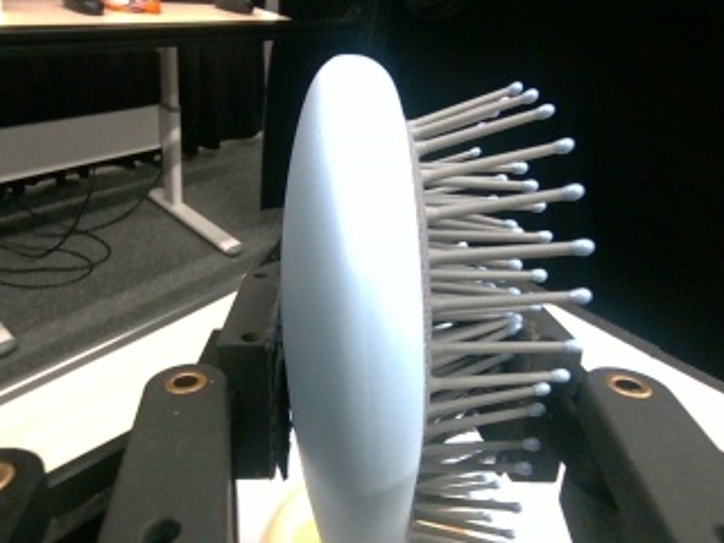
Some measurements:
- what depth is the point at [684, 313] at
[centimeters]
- 117.1cm
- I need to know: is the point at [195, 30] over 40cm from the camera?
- yes
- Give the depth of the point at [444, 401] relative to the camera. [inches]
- 3.3in
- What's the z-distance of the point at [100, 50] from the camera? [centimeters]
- 85.5cm
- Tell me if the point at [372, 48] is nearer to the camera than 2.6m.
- yes
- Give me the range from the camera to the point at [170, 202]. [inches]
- 68.7in
